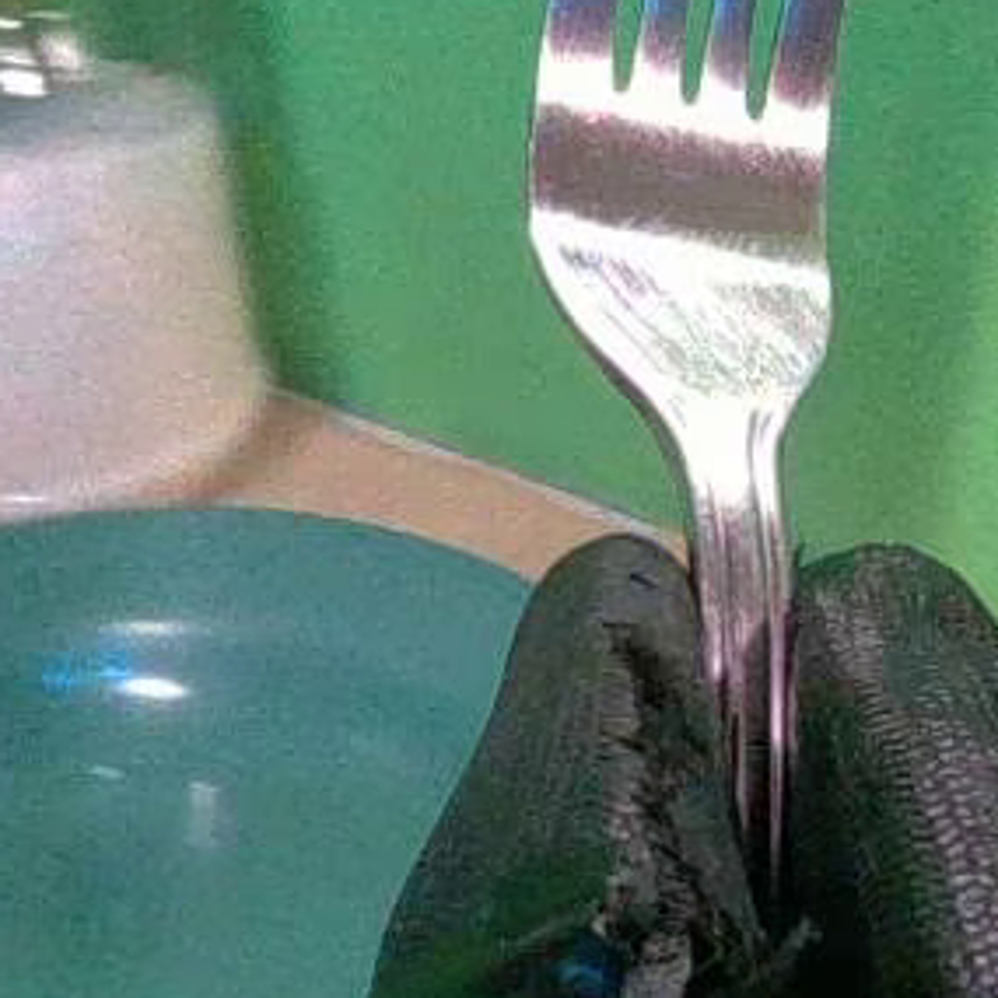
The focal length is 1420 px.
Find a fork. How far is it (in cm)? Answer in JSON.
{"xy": [674, 176], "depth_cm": 12.0}
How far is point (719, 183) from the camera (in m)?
0.120
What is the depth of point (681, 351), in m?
0.112
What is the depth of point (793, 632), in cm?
8.9
